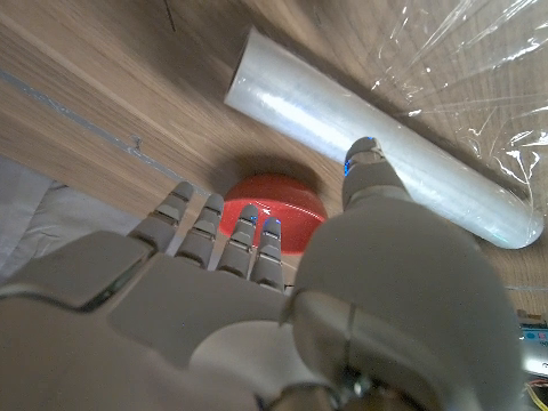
The z-distance from the camera to point x=518, y=290 is 20.9 in.
The distance between the lens and point x=27, y=168 is 16.4 in.
distance from point x=27, y=168 to point x=424, y=46 is roughly 23.5 in
The estimated depth of point x=402, y=123 from the camera is 8.6 in.
Point x=424, y=46 is at a depth of 6.5 in.
The estimated depth of point x=355, y=34 from the camera is 6.5 in.
Point x=523, y=140 sits 8.6 in from the camera.
The distance from the camera to point x=241, y=160 is 11.7 in.
